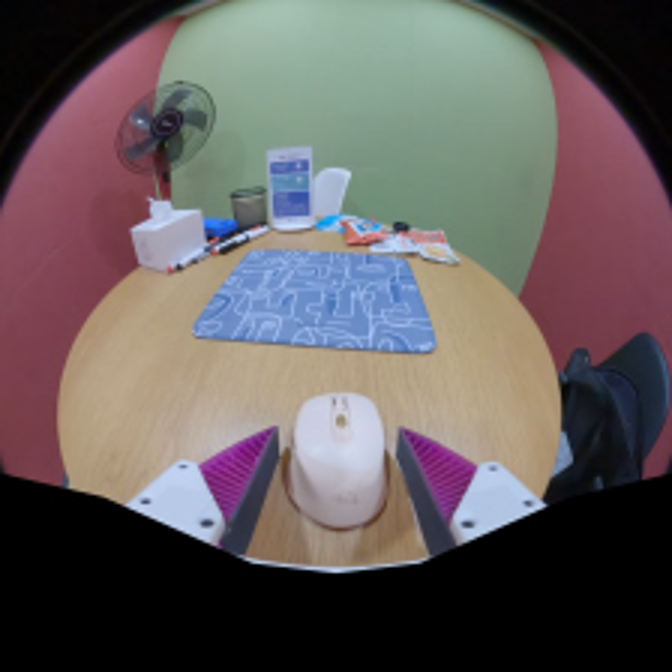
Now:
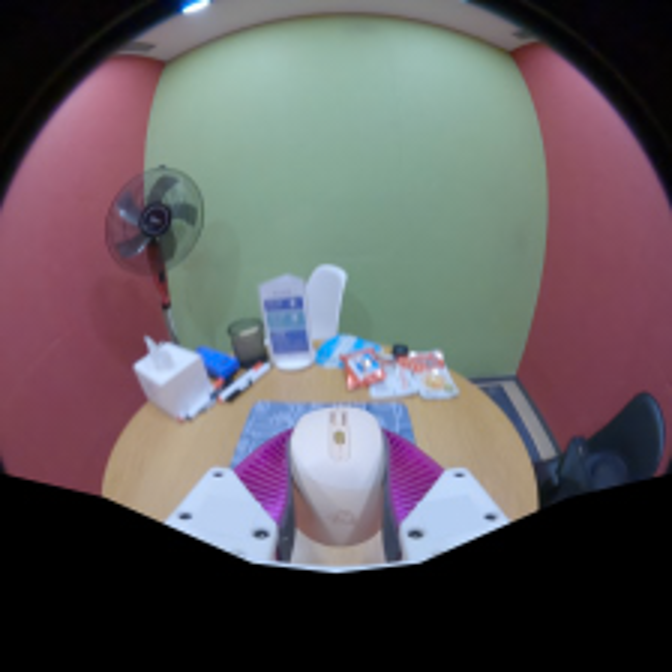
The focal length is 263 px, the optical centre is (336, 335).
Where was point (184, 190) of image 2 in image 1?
[197, 99]
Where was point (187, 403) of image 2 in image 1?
[179, 255]
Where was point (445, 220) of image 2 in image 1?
[453, 144]
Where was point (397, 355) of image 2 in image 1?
[398, 229]
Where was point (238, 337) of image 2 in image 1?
[240, 201]
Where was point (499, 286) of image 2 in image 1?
[503, 217]
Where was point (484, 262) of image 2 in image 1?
[489, 190]
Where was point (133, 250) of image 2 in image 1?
[141, 151]
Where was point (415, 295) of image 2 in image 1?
[418, 210]
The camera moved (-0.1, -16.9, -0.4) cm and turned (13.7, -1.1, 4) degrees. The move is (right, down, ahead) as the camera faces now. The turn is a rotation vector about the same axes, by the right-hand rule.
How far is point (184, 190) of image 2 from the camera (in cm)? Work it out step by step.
In image 1: (197, 99)
Lens distortion: too large to triangulate
Estimated depth ~ 78.9 cm
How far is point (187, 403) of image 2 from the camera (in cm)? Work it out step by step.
In image 1: (179, 255)
Lens distortion: too large to triangulate
Estimated depth ~ 46.6 cm
